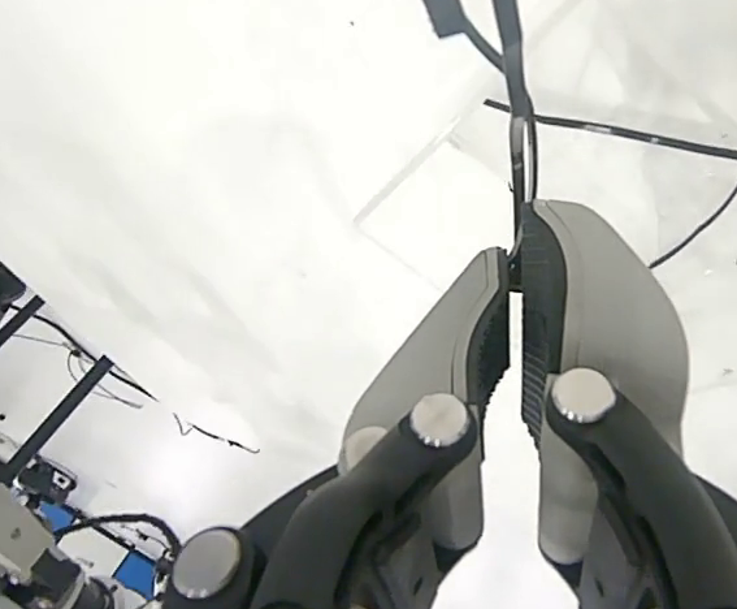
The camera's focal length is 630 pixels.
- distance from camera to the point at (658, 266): 17.9 cm
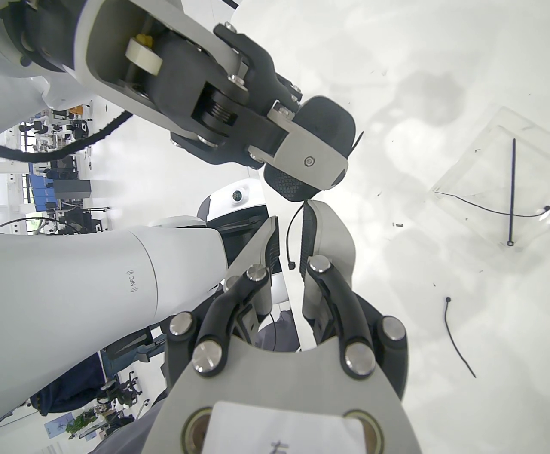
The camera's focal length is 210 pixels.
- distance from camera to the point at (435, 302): 23.3 cm
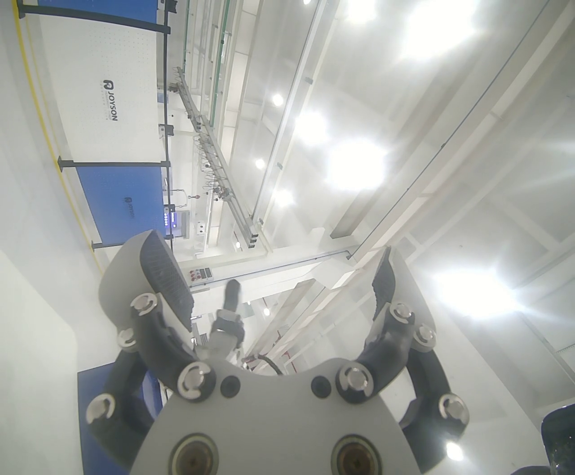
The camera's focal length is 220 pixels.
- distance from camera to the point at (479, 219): 392.1 cm
